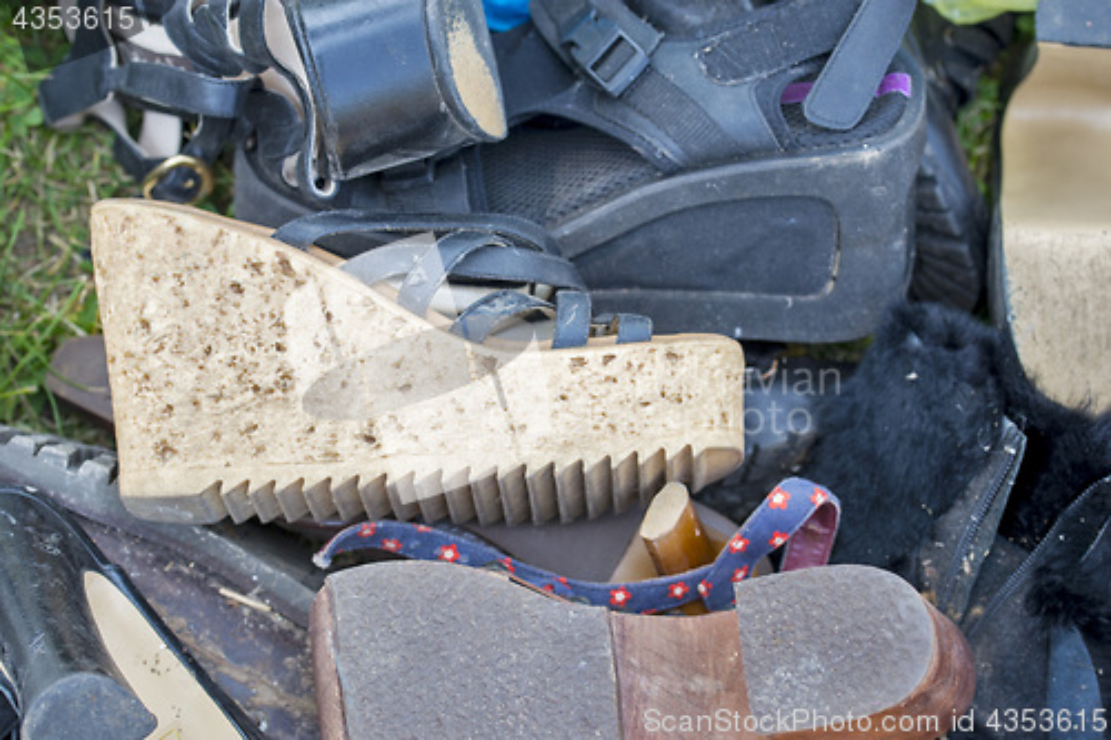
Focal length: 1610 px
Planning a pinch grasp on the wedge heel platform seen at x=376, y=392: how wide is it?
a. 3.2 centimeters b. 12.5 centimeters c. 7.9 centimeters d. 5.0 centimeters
c. 7.9 centimeters
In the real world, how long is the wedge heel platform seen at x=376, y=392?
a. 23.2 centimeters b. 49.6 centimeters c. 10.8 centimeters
a. 23.2 centimeters
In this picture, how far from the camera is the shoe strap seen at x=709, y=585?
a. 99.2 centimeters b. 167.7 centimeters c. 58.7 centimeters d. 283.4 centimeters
c. 58.7 centimeters
